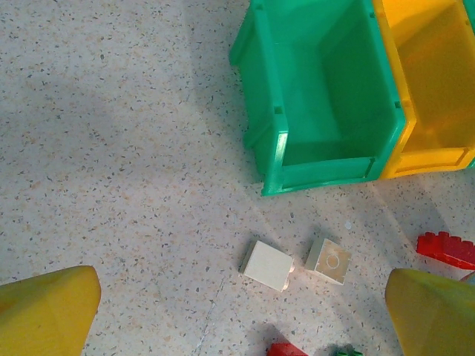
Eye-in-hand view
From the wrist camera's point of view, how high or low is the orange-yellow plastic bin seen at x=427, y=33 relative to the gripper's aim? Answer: Up 7 cm.
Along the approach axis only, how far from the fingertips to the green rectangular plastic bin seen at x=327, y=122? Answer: 24 cm.
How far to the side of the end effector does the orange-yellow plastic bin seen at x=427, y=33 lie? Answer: Right 21 cm.
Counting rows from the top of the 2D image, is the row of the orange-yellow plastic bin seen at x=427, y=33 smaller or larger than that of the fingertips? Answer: Smaller.
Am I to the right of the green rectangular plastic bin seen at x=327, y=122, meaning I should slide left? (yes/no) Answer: No.
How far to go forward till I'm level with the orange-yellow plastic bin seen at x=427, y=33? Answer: 30 cm.
